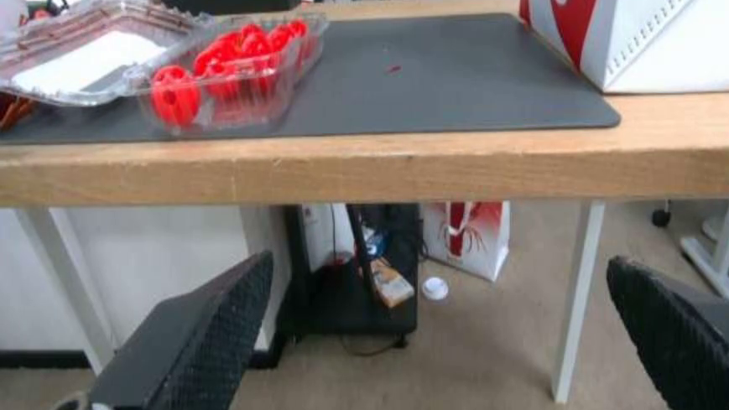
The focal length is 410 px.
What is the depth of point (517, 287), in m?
1.425
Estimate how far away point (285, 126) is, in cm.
26.3
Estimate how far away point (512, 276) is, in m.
1.471
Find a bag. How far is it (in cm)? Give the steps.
Position in the image: (466, 234)
Endpoints: (424, 241), (507, 241)
Span in pixels = 507 - 424 = 83 px
Actual span ~ 31.0 cm
Depth = focal length * actual span / span in pixels = 410 * 31.0 / 83 = 153.1 cm
